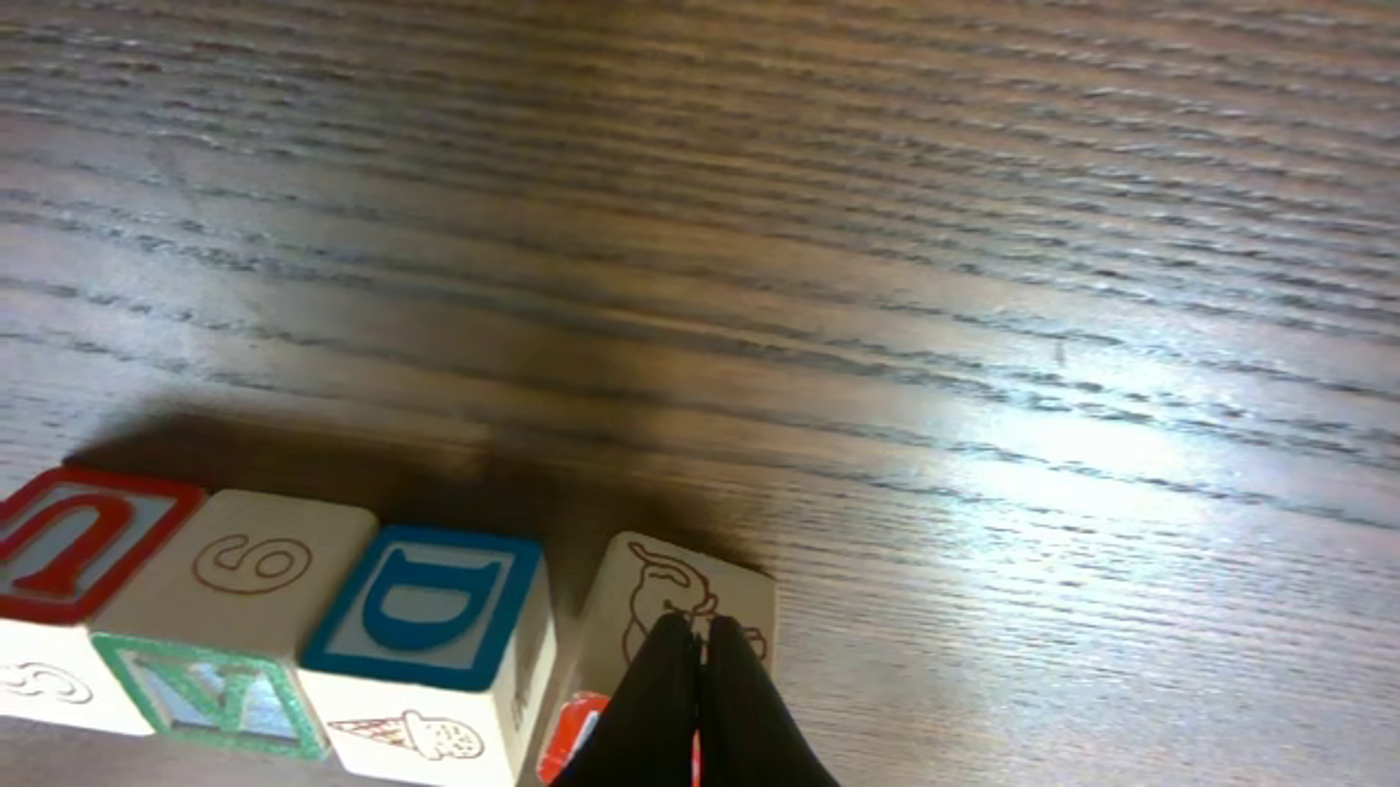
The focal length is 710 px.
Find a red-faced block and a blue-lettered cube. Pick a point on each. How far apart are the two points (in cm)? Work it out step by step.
Red-faced block: at (90, 521), depth ≈ 11.4 cm
Blue-lettered cube: at (429, 648), depth ≈ 10.1 cm
Offset across the image ≈ 6.2 cm
Depth offset = 11.4 − 10.1 = 1.3 cm
Total distance = √(offset across the image² + depth offset²) = √(6.2² + 1.3²) = 6.3 cm
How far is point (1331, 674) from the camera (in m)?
0.121
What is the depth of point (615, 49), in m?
0.077
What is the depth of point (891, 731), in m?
0.145
